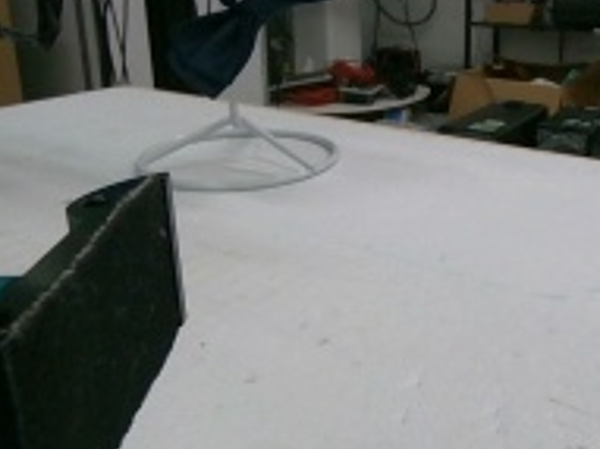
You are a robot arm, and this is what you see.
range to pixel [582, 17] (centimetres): 275.4
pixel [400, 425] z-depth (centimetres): 21.2
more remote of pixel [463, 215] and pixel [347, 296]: pixel [463, 215]
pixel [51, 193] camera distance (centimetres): 43.9
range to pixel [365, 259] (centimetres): 32.6
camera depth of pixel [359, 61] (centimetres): 328.8
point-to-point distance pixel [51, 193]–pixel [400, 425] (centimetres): 30.2
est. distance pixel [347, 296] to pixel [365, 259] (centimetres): 3.9
